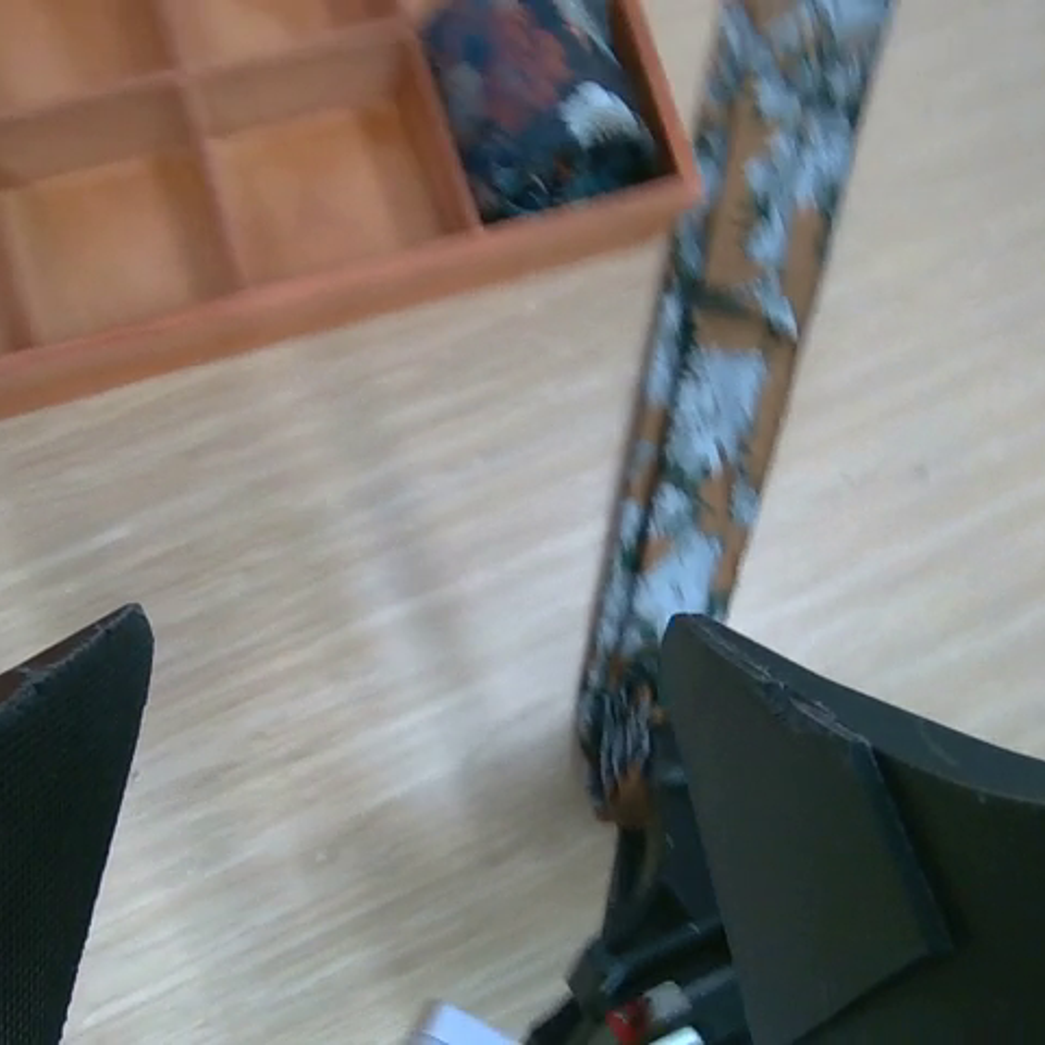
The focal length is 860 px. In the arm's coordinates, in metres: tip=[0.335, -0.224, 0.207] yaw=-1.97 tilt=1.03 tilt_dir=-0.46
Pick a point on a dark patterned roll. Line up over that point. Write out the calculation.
Dark patterned roll: at (549, 129)
Where the gripper would land: (362, 644)
Gap right in the picture ~ 0.054 m
Gap up in the picture ~ 0.166 m
Picture right, in the arm's axes = (cos(yaw), sin(yaw)) = (cos(-1.97), sin(-1.97)) = (-0.389, -0.921)
Picture up, in the arm's axes = (-sin(yaw), cos(yaw)) = (0.921, -0.389)
Move = gap right * picture right + gap up * picture up = 0.054 * (-0.389, -0.921) + 0.166 * (0.921, -0.389) = (0.132, -0.114) m
Target = tip + move = (0.335, -0.224) + (0.132, -0.114) = (0.467, -0.338) m
Length of the move = sqrt(0.132**2 + (-0.114)**2) = 0.174 m
Already lined up (within 0.02 m)? 0.174 >= 0.02, so no
